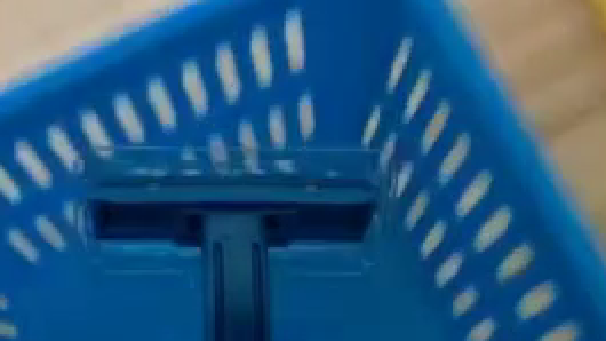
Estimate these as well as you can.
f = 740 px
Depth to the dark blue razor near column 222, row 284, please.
10 centimeters
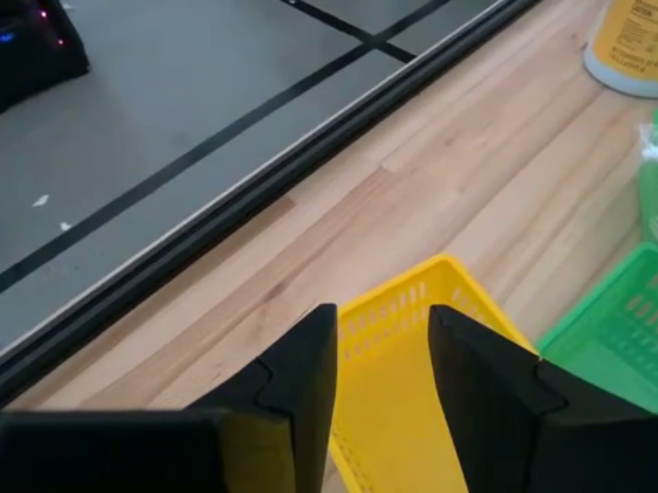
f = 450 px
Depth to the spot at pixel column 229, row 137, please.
168 centimeters
